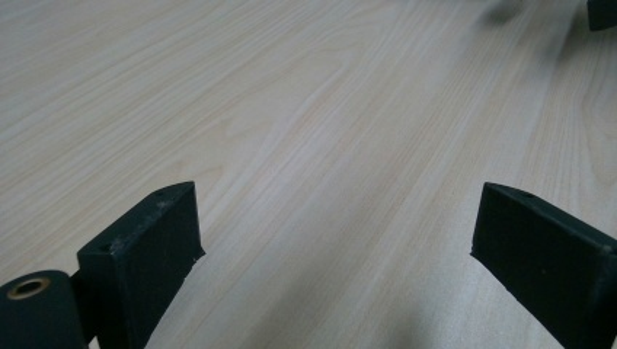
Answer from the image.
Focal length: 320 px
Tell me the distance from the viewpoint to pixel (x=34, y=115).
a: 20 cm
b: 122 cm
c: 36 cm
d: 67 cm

a

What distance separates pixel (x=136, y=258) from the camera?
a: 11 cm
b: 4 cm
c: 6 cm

c

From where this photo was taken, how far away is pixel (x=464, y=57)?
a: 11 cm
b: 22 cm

b

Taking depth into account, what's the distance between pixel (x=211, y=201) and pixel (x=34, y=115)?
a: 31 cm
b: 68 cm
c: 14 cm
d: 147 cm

c

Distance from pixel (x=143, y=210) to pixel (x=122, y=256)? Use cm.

2 cm

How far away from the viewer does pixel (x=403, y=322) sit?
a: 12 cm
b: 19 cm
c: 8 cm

a

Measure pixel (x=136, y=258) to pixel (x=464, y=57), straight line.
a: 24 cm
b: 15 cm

a

